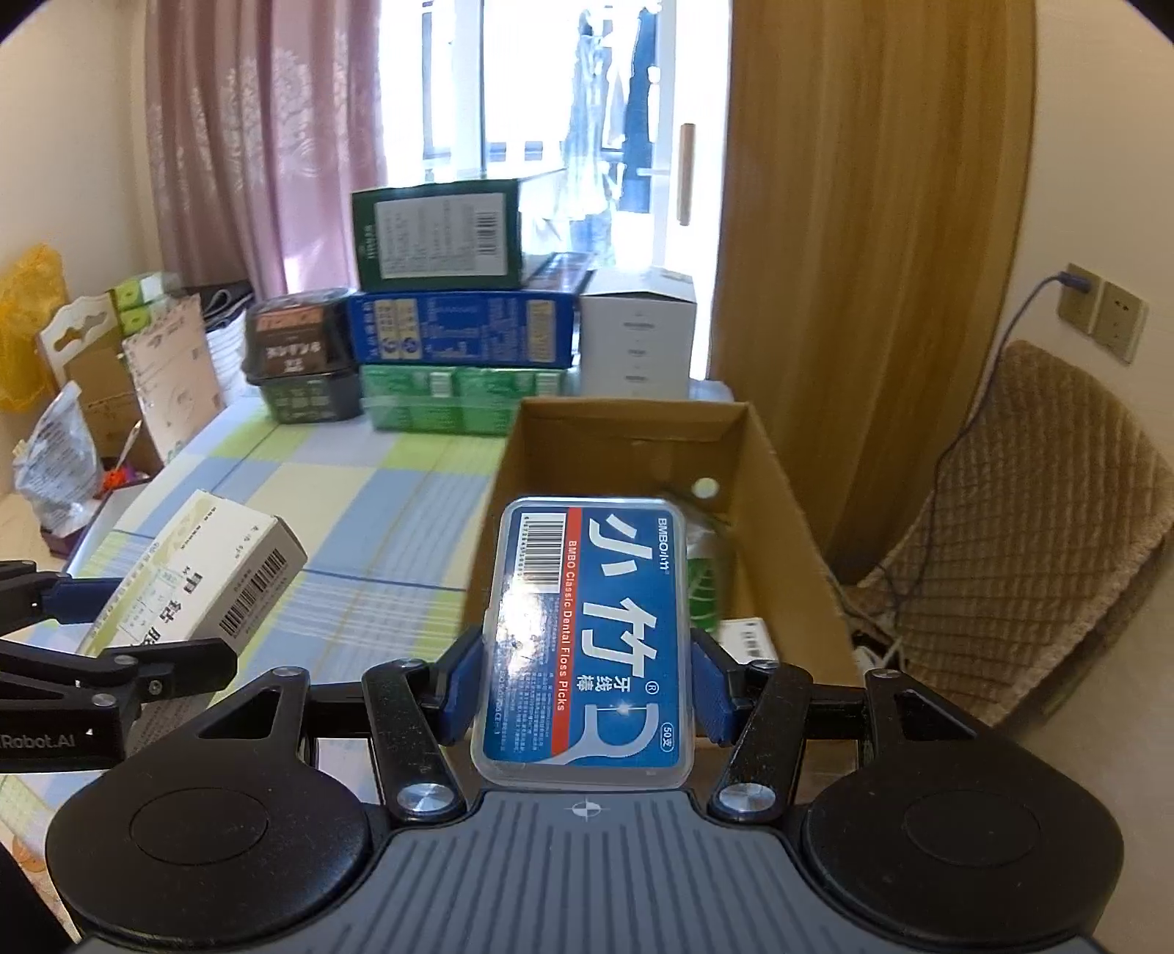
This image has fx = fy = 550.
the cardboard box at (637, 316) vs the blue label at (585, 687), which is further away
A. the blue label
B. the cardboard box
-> B
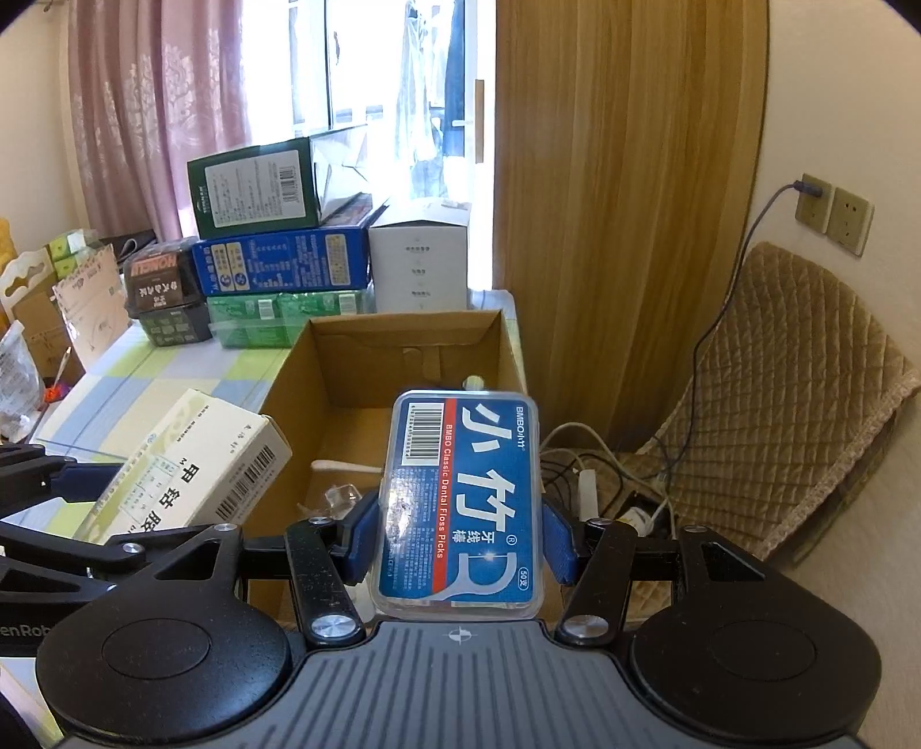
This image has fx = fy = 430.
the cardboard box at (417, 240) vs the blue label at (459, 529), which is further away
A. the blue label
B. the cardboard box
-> B
